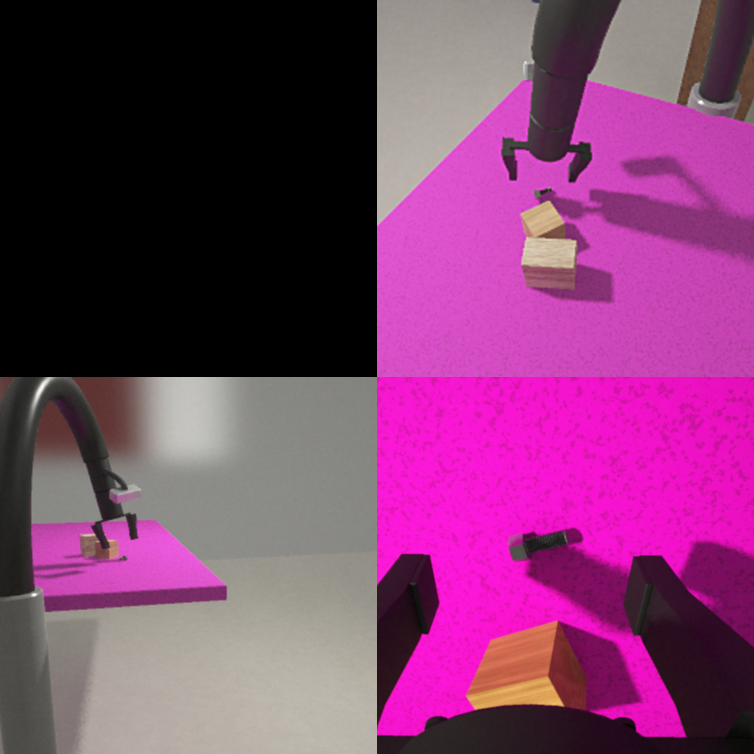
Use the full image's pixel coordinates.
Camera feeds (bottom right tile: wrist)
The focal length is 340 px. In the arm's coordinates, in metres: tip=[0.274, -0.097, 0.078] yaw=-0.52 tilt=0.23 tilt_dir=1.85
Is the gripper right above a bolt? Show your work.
Bolt: at (529, 545)
Spot straight below the gripper: (544, 546)
Gap right in the picture ≈ -0.007 m
Gap up in the picture ≈ 0.000 m
Picture right, in the arm's axes = (cos(yaw), sin(yaw)) = (cos(-0.52), sin(-0.52)) = (0.868, -0.497)
Picture up, in the arm's axes = (-sin(yaw), cos(yaw)) = (0.497, 0.868)
Move = gap right * picture right + gap up * picture up = -0.007 * (0.868, -0.497) + 0.000 * (0.497, 0.868) = (-0.006, 0.003) m
Target = tip + move = (0.274, -0.097) + (-0.006, 0.003) = (0.268, -0.094) m
Length of the move = sqrt((-0.006)^2 + 0.003^2) = 0.007 m
Lined up (within 0.02 m)? 0.007 < 0.02, so yes
